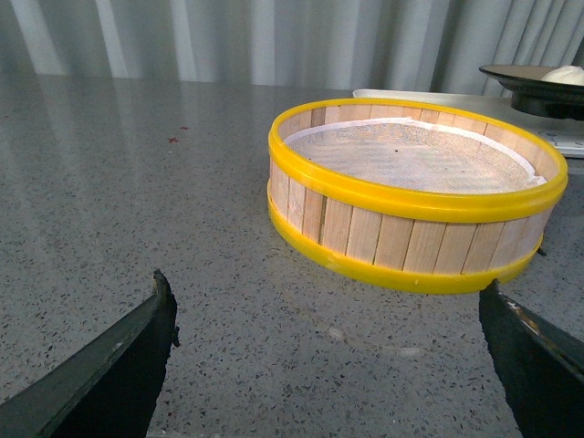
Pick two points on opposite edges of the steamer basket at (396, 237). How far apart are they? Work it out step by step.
Actual size ≈ 18.1 cm
Edges: (270, 174), (548, 217)
Apparent size = √((548 - 270)² + (217 - 174)²) = 281 px
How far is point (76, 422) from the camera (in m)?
0.061
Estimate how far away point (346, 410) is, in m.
0.157
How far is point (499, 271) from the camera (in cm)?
22.5
